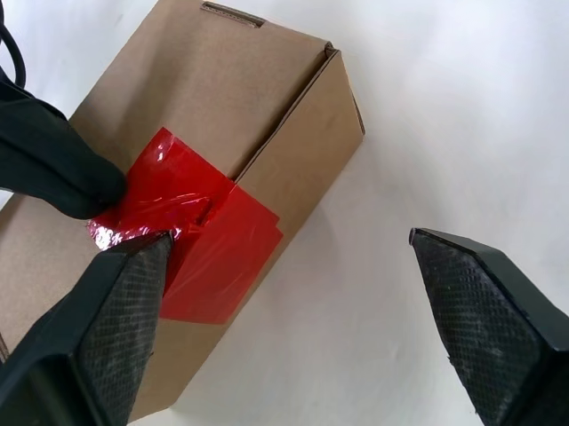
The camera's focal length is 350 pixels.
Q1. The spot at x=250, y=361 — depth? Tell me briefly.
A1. 0.141 m, roughly.

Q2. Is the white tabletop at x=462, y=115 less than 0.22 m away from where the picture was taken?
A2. yes

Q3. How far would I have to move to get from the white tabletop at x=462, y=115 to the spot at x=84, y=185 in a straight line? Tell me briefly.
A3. ~0.140 m

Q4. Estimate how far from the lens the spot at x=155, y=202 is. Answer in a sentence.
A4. The depth is 0.112 m.

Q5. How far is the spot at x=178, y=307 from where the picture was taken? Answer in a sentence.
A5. It's 0.112 m away.

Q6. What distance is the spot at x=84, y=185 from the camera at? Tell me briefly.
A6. Maybe 0.108 m.

